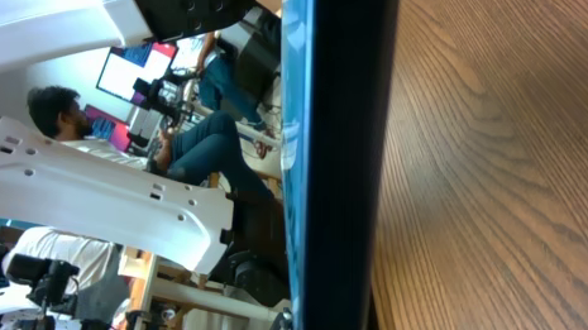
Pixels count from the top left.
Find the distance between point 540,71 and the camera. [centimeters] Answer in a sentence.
In this image, the depth of point 540,71 is roughly 35 cm.
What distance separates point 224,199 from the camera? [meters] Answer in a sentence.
Looking through the camera, point 224,199 is about 0.38 m away.
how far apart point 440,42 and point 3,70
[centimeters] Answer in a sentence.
The distance of point 440,42 from point 3,70 is about 44 cm.
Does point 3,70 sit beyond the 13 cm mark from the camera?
yes
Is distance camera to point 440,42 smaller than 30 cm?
no
